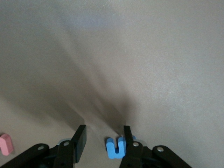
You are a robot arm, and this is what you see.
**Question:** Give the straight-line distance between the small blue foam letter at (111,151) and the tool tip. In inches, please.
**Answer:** 0.7 inches

